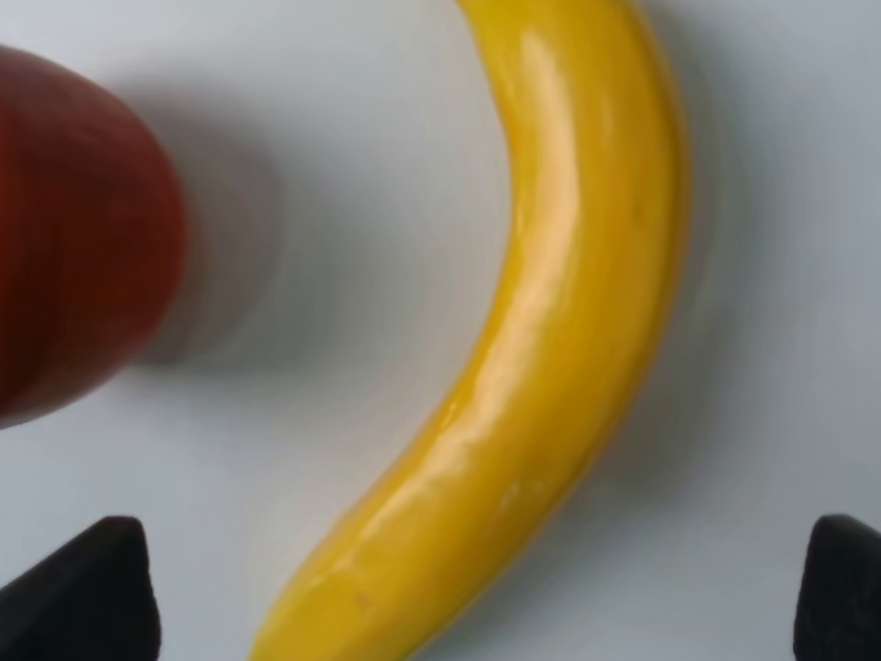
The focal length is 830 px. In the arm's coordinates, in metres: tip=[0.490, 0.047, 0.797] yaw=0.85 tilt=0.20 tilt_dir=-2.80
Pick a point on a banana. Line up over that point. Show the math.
Banana: pixel (551, 346)
Going straight down, the gripper lands at: (500, 426)
Error right in the image ≈ 0.010 m
Error up in the image ≈ 0.016 m
Image right, in the arm's axes = (cos(yaw), sin(yaw)) = (cos(0.85), sin(0.85)) = (0.660, 0.751)
Image up, in the arm's axes = (-sin(yaw), cos(yaw)) = (-0.751, 0.660)
Move = error right × image right + error up × image up = 0.010 × (0.660, 0.751) + 0.016 × (-0.751, 0.660) = (-0.005, 0.018) m
New position = tip + move = (0.490, 0.047) + (-0.005, 0.018) = (0.485, 0.065) m
Length of the move = √((-0.005)² + 0.018²) = 0.019 m
Lined up to begin with (within 0.02 m)? 0.019 < 0.02, so yes
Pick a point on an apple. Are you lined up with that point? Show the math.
Apple: pixel (69, 234)
Going straight down, the gripper lands at: (500, 426)
Error right in the image ≈ -0.075 m
Error up in the image ≈ 0.039 m
Image right, in the arm's axes = (cos(yaw), sin(yaw)) = (cos(0.85), sin(0.85)) = (0.660, 0.751)
Image up, in the arm's axes = (-sin(yaw), cos(yaw)) = (-0.751, 0.660)
Move = error right × image right + error up × image up = -0.075 × (0.660, 0.751) + 0.039 × (-0.751, 0.660) = (-0.079, -0.031) m
New position = tip + move = (0.490, 0.047) + (-0.079, -0.031) = (0.411, 0.016) m
Length of the move = √((-0.079)² + (-0.031)²) = 0.085 m
Lined up (within 0.02 m)? 0.085 ≥ 0.02, so no
